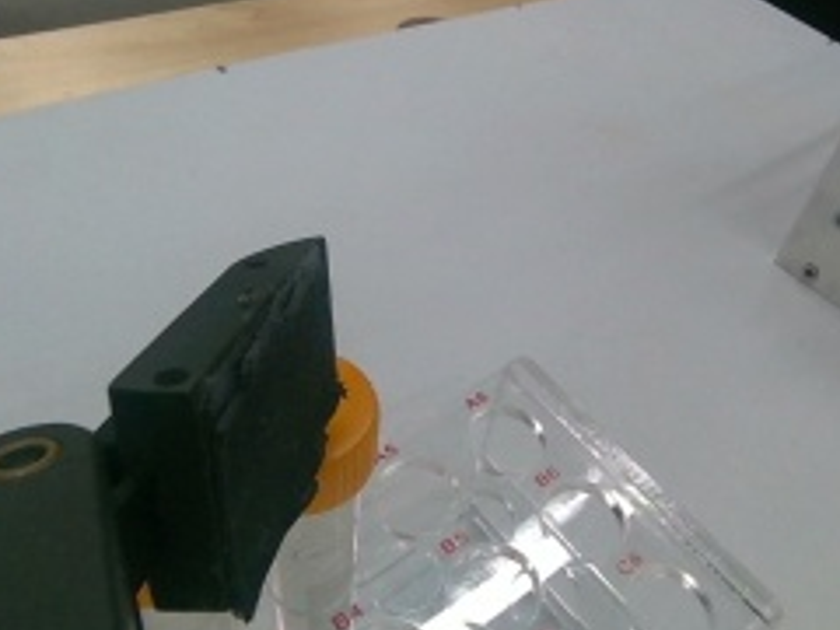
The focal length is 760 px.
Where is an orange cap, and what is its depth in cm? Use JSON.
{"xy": [351, 446], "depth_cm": 8.9}
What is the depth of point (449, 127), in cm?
37.7
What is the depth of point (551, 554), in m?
0.151
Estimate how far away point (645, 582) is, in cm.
15.0
